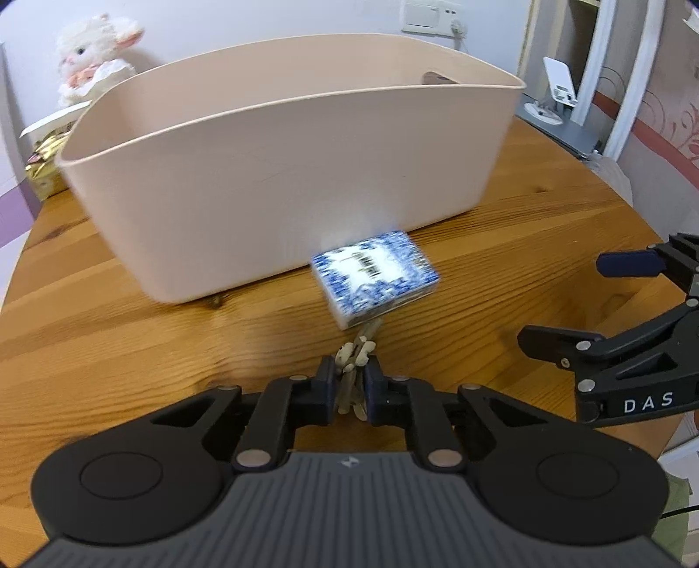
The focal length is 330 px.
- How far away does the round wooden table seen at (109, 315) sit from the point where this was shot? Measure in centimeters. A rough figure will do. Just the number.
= 18
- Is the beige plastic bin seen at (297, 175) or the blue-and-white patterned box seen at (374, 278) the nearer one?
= beige plastic bin
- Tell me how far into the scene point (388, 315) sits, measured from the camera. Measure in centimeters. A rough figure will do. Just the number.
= 19
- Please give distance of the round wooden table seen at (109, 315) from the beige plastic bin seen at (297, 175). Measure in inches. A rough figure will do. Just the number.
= 7
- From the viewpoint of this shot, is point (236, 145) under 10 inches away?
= yes
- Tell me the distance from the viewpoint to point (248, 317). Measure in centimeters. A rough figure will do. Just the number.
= 19
